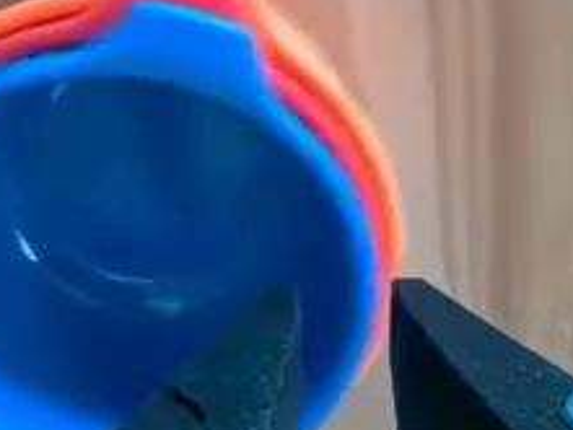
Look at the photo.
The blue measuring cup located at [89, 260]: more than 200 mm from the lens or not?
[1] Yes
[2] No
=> 2
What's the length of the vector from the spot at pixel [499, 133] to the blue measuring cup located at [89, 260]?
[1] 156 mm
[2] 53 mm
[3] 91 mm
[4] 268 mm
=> 3
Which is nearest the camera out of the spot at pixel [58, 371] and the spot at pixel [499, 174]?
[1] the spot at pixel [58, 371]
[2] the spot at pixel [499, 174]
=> 1
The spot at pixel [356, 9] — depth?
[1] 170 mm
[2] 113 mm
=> 1
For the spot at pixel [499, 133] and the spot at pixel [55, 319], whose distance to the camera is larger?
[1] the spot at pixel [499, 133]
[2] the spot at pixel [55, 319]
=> 1
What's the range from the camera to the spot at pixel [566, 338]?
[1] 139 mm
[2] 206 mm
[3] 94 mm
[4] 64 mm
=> 2
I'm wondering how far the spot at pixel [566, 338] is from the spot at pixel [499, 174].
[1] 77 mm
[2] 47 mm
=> 2
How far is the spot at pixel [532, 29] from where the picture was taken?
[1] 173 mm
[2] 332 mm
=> 1
